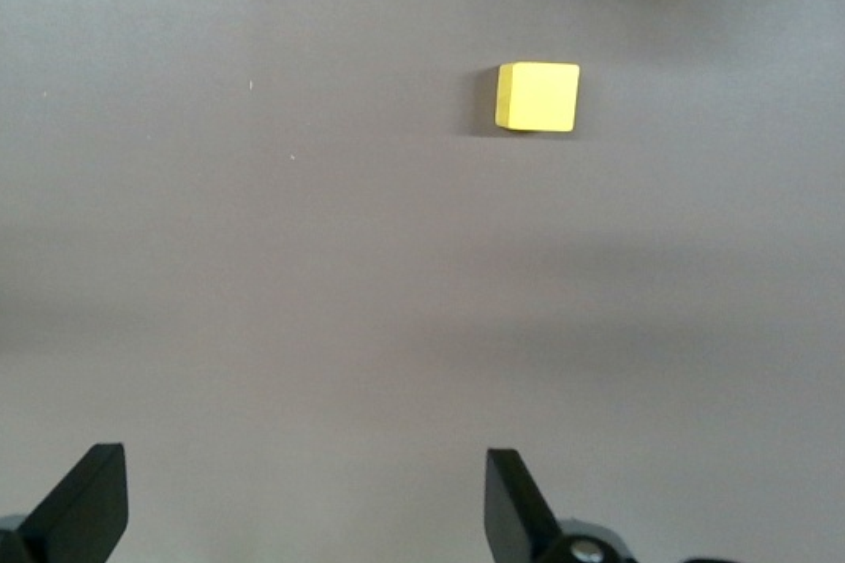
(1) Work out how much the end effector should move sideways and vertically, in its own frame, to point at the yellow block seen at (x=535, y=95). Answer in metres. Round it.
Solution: right by 0.15 m, up by 0.13 m
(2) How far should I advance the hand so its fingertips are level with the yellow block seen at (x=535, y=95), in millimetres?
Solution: ~308 mm
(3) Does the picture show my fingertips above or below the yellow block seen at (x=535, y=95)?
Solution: below
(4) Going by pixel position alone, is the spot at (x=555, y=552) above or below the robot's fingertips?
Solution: below
